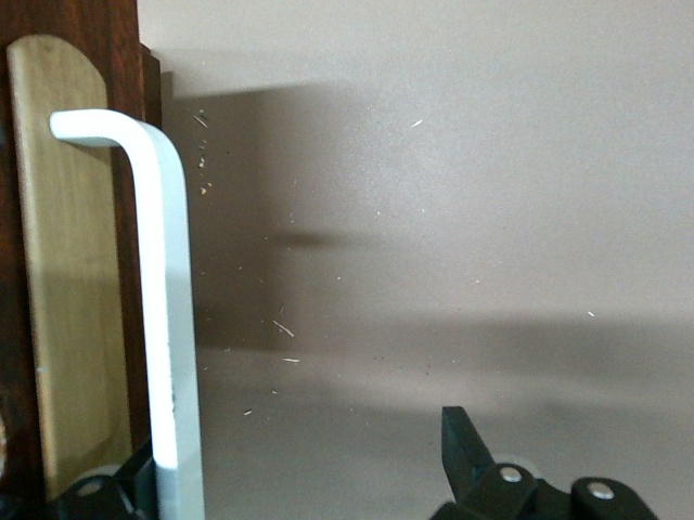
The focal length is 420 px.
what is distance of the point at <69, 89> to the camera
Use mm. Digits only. 120
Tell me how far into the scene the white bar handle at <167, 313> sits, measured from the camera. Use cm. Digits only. 11.1
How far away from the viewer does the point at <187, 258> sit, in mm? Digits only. 119
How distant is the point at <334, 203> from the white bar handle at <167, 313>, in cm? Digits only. 15.9
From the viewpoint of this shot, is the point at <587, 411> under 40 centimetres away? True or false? True.
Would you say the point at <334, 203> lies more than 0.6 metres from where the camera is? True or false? False.
